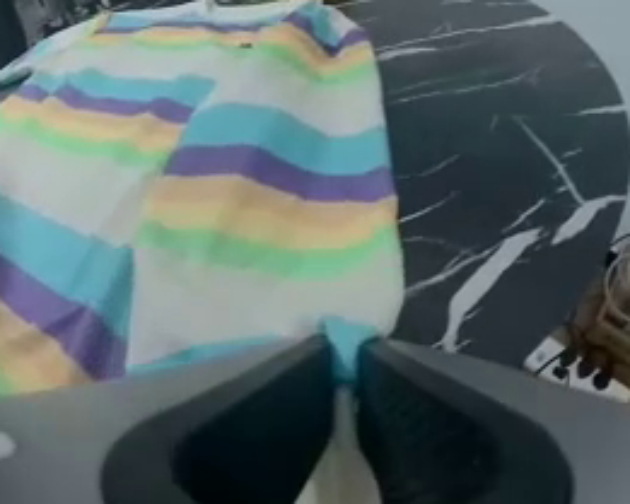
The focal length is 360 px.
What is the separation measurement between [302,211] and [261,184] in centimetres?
2.8

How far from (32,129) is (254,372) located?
34.4cm

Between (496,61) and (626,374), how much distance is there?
705 millimetres

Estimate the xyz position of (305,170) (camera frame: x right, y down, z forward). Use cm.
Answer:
(-0.6, -4.6, 20.4)

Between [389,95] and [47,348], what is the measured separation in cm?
27.1

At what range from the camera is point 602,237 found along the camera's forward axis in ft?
0.53

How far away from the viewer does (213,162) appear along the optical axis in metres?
0.20

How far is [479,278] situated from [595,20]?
729mm

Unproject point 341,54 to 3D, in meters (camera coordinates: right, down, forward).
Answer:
(0.020, -0.166, 0.275)

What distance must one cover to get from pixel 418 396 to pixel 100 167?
0.26 metres

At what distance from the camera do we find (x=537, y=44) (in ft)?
0.93

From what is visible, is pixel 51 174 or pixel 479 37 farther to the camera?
pixel 479 37

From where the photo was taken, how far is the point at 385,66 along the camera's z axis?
28.6cm

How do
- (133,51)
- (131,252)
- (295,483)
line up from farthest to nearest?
(133,51) → (131,252) → (295,483)

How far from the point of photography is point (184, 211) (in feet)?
0.62

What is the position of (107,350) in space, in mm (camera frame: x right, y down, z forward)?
(-96, 49, 164)

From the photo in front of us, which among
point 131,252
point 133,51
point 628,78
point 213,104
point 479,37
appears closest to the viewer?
point 131,252

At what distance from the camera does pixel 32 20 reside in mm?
2680

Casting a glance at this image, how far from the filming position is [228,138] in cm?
20.9

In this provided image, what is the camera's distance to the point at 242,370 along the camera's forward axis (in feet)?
0.30

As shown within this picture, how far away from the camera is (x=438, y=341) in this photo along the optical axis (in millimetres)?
151

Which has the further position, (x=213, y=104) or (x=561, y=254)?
(x=213, y=104)

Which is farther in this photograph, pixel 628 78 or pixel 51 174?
pixel 628 78
